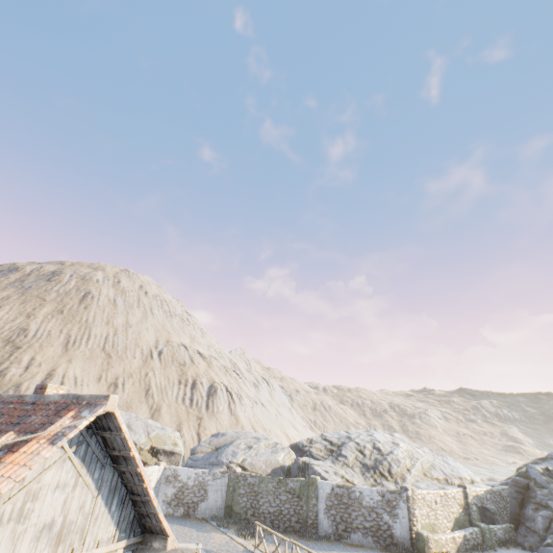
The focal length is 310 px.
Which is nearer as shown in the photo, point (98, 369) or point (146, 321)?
point (98, 369)

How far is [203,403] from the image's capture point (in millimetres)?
51749

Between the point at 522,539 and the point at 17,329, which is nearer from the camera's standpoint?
the point at 522,539

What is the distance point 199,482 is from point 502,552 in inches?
796

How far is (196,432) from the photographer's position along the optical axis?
45011mm

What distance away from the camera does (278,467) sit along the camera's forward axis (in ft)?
82.2

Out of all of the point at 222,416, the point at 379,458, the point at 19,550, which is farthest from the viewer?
the point at 222,416

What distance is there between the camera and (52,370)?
46318 millimetres

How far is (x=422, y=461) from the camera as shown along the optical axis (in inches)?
1124

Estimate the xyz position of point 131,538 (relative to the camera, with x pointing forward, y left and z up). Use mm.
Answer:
(7369, 3453, -6273)

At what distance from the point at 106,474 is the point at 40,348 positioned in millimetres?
55145

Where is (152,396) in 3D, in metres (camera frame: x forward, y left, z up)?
(49.36, 19.63, -19.29)

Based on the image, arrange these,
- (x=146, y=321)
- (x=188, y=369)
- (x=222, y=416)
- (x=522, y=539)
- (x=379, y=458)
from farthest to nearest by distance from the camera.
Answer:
(x=146, y=321)
(x=188, y=369)
(x=222, y=416)
(x=379, y=458)
(x=522, y=539)

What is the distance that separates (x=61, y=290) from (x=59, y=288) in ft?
5.63

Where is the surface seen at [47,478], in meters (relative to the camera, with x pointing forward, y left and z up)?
(6.02, 4.40, -3.91)

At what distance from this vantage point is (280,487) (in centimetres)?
2119

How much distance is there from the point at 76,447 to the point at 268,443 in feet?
82.7

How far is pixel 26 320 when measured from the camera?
181 feet

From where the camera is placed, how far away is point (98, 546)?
665 centimetres

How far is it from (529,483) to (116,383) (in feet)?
169

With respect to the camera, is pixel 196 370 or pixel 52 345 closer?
pixel 52 345

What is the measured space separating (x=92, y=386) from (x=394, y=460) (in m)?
43.3

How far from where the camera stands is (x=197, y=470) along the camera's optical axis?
23.6 meters
